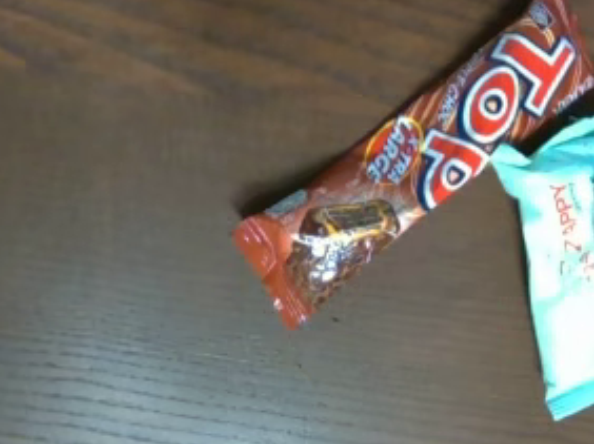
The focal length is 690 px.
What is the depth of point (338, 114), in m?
0.300
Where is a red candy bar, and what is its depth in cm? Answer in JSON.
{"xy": [306, 243], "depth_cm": 28.3}
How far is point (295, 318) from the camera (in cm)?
29.6
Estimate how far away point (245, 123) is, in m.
0.296
